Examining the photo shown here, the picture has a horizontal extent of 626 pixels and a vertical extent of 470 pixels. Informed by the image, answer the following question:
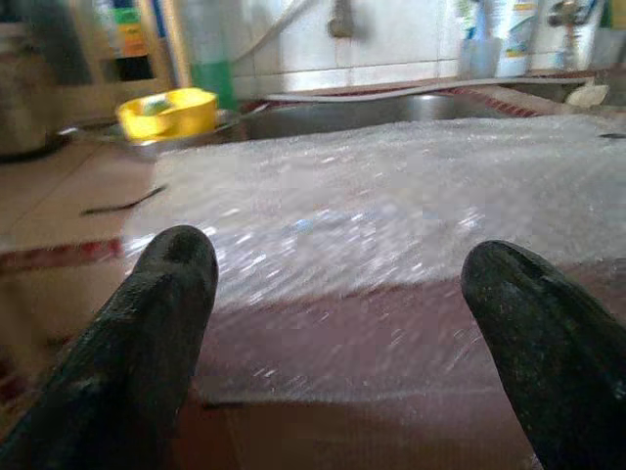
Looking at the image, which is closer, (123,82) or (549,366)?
(549,366)

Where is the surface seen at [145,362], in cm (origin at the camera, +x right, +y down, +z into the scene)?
(-2.7, 2.0, 6.1)

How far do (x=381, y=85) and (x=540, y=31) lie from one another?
1.185 feet

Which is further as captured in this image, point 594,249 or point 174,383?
point 594,249

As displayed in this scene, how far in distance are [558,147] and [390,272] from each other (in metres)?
0.21

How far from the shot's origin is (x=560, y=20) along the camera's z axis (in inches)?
31.33

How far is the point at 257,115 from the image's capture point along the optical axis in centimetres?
70.3

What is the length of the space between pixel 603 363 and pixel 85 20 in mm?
653

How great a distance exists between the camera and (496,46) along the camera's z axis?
734mm

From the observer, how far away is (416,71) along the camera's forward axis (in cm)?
81.8

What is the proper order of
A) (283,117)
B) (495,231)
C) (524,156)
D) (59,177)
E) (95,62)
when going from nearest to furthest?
(495,231)
(524,156)
(59,177)
(95,62)
(283,117)

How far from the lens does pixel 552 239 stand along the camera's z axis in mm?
309

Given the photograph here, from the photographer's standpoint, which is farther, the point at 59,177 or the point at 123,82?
the point at 123,82

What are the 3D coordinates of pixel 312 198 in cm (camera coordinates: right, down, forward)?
(-0.3, -2.7, 30.3)

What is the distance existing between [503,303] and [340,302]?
0.22 metres

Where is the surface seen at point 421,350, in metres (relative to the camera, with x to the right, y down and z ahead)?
(0.096, 0.107, 0.362)

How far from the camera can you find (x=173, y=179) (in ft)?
1.16

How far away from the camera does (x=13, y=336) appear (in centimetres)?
27.9

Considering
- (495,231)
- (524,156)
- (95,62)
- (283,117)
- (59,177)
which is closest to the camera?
(495,231)

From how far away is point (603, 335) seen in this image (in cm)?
6.4

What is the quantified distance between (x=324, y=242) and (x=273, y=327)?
8.6 centimetres

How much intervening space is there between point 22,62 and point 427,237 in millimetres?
505

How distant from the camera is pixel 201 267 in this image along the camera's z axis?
3.59 inches
